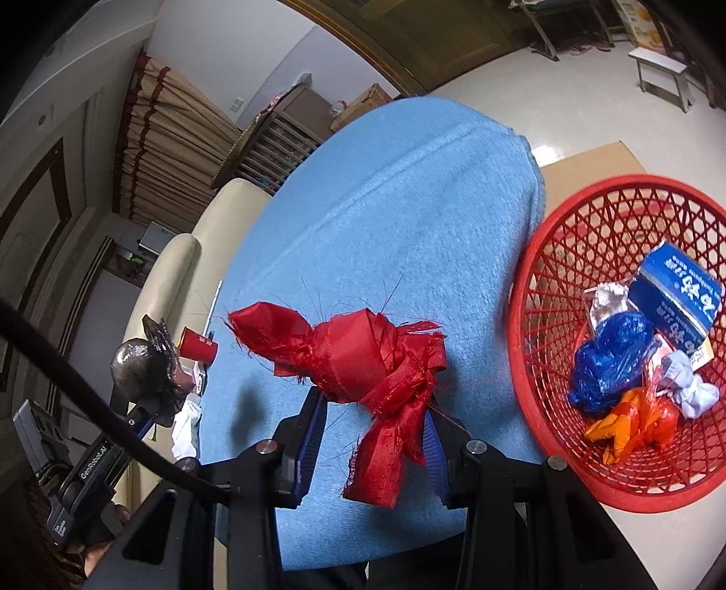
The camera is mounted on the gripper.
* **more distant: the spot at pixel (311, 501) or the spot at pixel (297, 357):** The spot at pixel (311, 501)
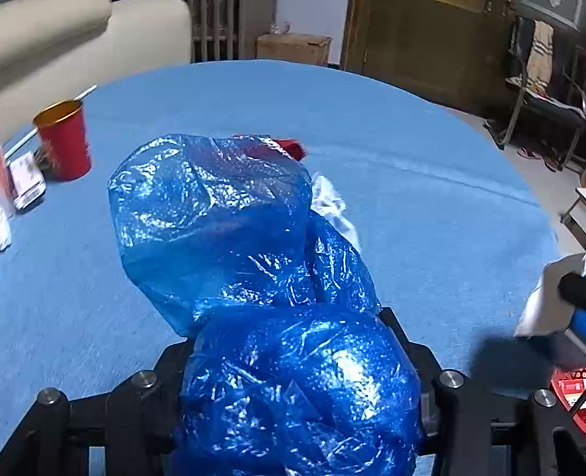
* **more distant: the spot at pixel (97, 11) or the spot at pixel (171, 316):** The spot at pixel (97, 11)
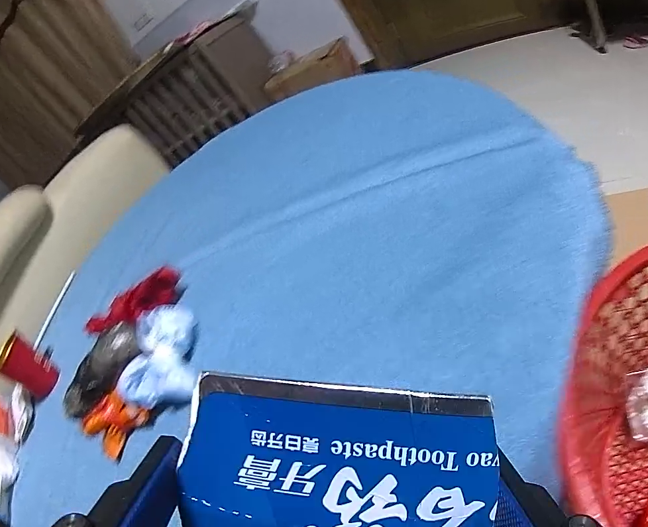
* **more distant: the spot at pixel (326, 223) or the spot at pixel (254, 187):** The spot at pixel (254, 187)
